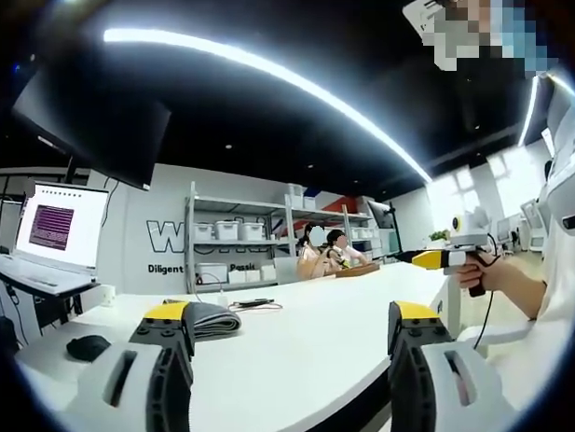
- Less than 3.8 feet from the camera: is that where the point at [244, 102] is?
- no
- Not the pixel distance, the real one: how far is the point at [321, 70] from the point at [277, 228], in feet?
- Looks like 8.8 feet.
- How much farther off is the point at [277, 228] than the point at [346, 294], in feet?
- Estimated 9.4 feet.
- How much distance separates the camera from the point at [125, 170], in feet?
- 1.4 feet, roughly.
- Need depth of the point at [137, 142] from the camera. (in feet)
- That's 1.5 feet.
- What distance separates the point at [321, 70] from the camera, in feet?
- It's roughly 6.0 feet from the lens.
